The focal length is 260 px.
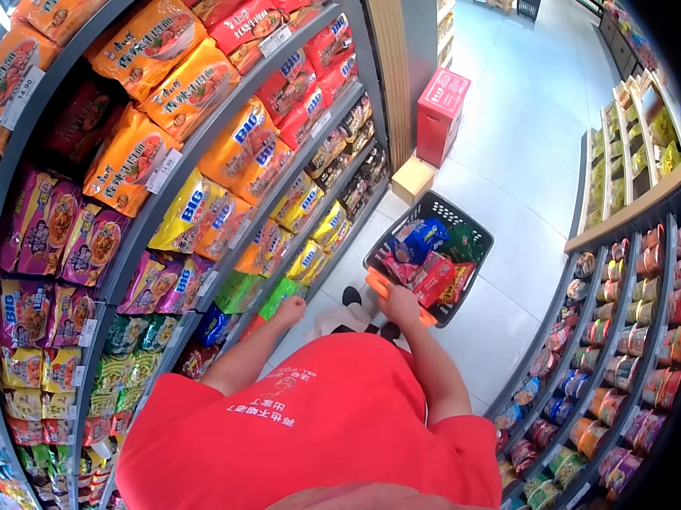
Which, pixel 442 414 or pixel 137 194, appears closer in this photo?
pixel 442 414

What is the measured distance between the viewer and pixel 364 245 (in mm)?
1515

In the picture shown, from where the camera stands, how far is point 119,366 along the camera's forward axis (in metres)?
0.551

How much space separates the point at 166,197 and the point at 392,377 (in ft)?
1.840

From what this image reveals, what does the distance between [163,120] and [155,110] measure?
2.7cm

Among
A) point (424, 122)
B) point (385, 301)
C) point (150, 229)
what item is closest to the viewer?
point (150, 229)

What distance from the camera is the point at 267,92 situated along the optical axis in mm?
524

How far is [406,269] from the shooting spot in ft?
3.451

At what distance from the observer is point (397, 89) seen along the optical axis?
34.98 inches

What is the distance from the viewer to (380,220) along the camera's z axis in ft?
5.028

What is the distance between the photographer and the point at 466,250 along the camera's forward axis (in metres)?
1.001

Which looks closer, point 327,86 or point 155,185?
point 155,185

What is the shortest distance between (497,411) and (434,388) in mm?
1113

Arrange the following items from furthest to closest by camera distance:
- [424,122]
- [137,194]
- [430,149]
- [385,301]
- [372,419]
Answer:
[430,149] → [424,122] → [385,301] → [137,194] → [372,419]

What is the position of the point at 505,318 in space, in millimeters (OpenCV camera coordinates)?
(957, 354, 1253)

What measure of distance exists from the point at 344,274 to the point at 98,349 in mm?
1275

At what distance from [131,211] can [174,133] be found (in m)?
0.187

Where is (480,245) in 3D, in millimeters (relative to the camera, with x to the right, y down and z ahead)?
(624, -40, 1039)

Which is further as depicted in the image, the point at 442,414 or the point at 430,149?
the point at 430,149

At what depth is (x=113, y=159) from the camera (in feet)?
1.055

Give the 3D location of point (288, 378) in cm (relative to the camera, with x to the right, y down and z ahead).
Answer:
(-6.8, 17.1, 32.8)

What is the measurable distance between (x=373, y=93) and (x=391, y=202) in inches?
29.50

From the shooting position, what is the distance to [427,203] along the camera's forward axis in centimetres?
111.0
